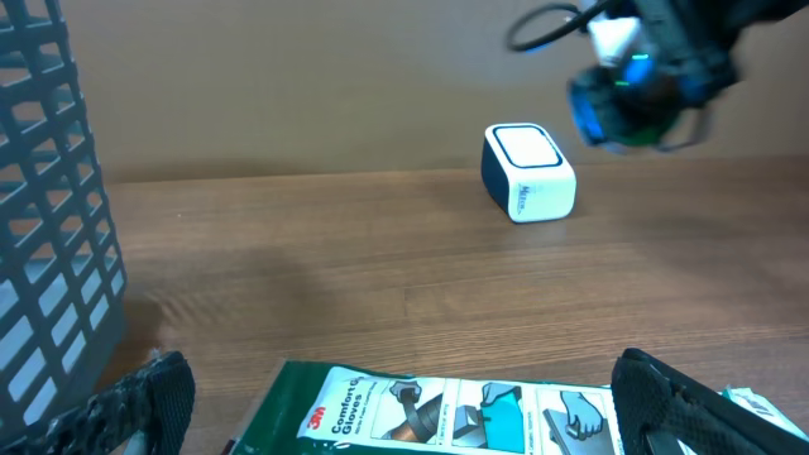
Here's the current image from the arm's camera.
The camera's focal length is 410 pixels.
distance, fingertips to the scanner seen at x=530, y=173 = 0.422 metres
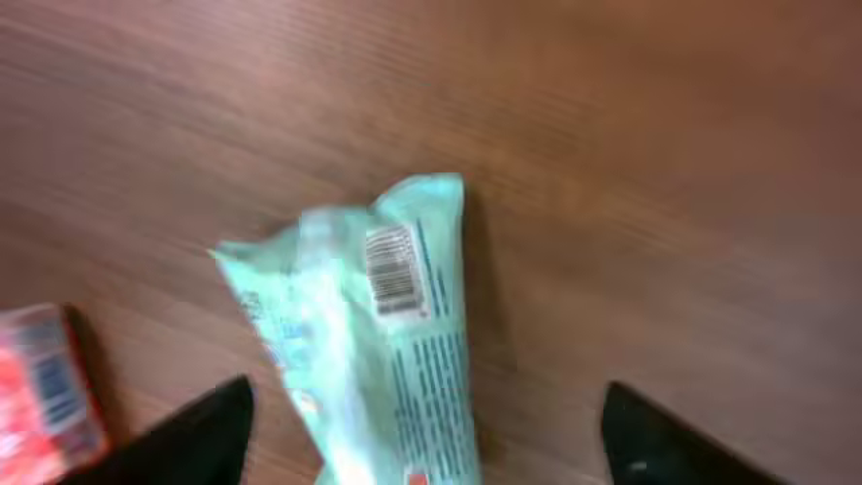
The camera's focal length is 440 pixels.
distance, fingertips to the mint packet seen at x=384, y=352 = 0.023 metres
